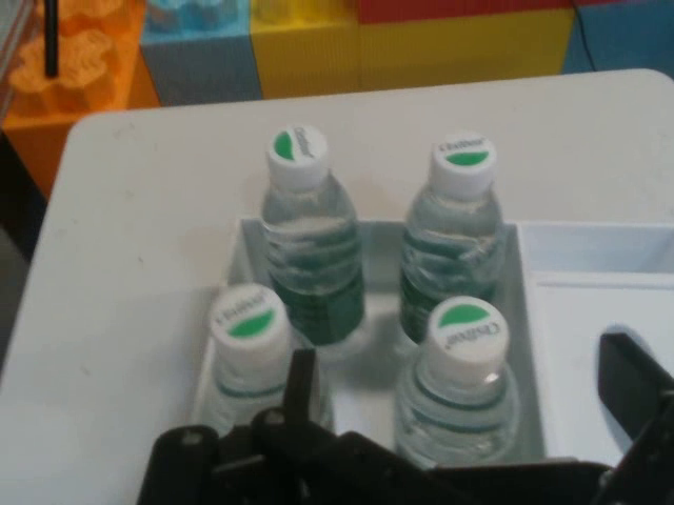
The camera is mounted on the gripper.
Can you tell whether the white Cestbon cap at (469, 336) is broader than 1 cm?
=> yes
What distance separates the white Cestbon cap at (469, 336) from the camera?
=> 26.5 cm.
